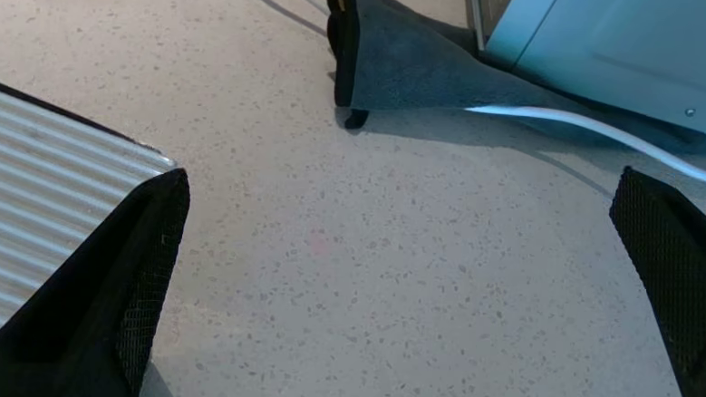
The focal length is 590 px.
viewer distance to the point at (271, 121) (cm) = 39.4
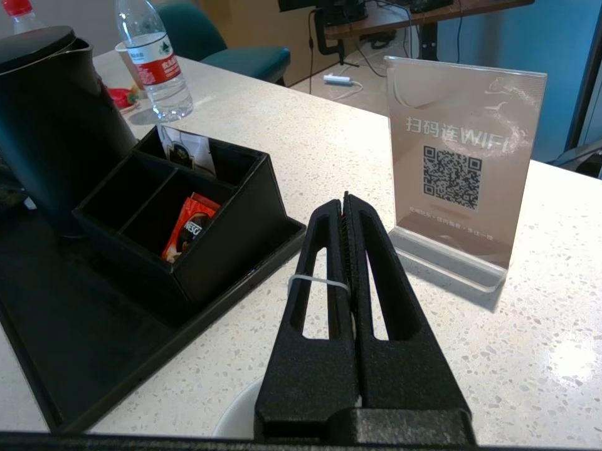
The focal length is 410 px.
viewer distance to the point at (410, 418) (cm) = 6.3
